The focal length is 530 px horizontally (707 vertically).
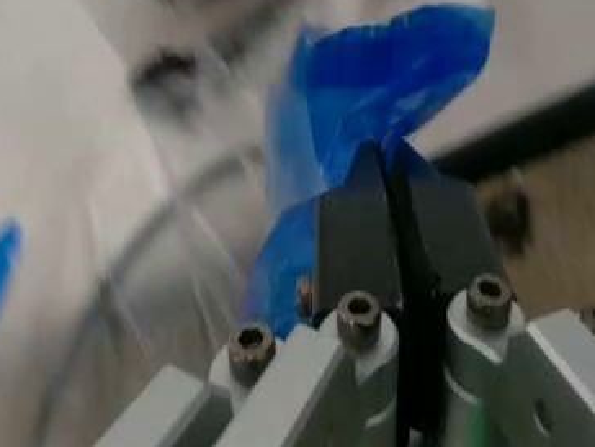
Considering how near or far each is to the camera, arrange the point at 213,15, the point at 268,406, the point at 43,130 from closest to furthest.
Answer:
1. the point at 268,406
2. the point at 213,15
3. the point at 43,130

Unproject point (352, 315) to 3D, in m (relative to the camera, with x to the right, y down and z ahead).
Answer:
(0.009, 0.011, 0.087)

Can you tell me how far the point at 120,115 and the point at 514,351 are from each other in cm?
50.3

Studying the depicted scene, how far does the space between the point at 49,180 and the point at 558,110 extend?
530 mm

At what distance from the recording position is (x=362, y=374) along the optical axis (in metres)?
0.09

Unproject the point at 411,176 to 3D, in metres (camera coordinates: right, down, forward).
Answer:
(0.026, -0.008, 0.121)

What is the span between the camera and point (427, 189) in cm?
11.8

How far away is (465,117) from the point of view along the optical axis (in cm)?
50.6

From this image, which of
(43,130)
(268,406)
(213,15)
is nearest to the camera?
(268,406)

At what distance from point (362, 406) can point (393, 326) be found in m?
0.01

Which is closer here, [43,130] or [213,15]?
[213,15]

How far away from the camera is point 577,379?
0.228 feet

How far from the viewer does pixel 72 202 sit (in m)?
0.61

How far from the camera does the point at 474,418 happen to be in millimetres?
91

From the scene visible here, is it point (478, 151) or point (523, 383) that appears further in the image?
point (478, 151)

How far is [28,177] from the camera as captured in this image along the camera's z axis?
588 millimetres

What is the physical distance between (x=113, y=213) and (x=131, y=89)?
5.40 inches

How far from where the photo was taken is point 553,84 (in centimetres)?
47.8

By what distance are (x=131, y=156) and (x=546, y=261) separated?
0.42 m

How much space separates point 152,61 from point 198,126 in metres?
0.06

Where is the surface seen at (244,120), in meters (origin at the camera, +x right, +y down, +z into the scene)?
(-0.050, -0.073, 0.501)

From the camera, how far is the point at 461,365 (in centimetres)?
8.9
